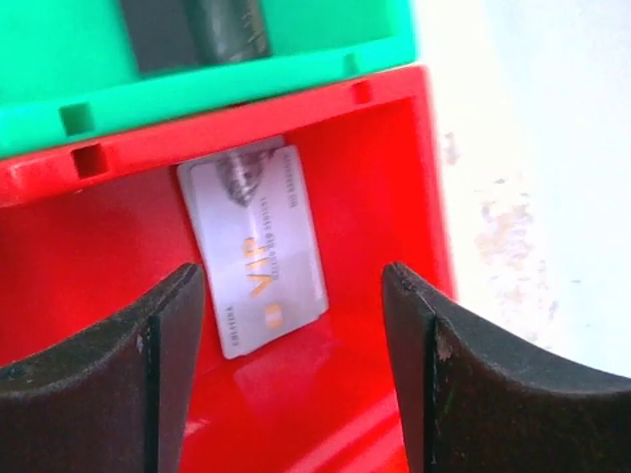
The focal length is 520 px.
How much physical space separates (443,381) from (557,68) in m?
0.312

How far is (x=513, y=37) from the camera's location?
344 mm

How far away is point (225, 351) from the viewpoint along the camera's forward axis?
22.5cm

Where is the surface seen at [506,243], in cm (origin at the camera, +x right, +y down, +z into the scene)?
(13.7, 0.4, 37.9)

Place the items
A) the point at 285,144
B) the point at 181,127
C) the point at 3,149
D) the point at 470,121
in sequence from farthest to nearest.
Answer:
1. the point at 470,121
2. the point at 285,144
3. the point at 181,127
4. the point at 3,149

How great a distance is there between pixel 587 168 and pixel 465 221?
102 mm

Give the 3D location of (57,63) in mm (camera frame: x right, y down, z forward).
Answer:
(-90, -60, 176)

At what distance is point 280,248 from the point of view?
0.238 metres

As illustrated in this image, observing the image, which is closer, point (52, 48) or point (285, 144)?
point (52, 48)

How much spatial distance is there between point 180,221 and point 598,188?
30.1 cm

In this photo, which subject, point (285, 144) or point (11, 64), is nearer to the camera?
point (11, 64)

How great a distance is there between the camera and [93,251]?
0.621 feet

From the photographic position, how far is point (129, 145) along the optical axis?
0.119 m

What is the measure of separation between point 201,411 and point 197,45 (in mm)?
146

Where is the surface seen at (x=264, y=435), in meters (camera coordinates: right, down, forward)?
(-0.018, 0.070, 0.186)

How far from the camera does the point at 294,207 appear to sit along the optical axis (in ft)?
0.791

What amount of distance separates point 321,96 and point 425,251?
0.073 m

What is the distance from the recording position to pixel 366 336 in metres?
0.225

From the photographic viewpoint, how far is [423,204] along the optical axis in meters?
0.187

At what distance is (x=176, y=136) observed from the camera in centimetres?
12.7

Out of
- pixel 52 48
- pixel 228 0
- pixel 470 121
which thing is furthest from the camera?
pixel 470 121

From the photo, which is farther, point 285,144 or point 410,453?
point 285,144

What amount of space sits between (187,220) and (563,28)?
0.263 metres
